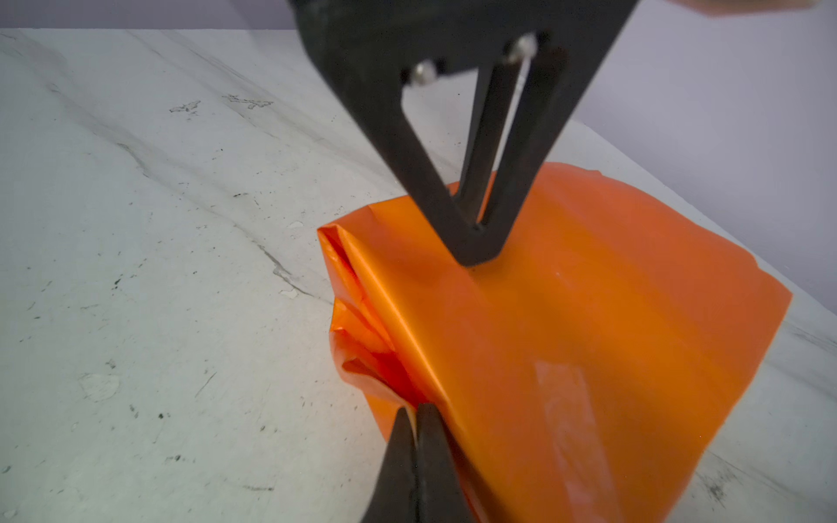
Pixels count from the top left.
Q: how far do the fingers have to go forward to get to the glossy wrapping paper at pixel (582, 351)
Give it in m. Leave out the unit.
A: 0.019
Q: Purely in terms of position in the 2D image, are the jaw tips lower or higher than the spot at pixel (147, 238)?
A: lower
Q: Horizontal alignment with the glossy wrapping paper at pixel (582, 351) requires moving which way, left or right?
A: right
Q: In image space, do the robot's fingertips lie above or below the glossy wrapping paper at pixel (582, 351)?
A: below
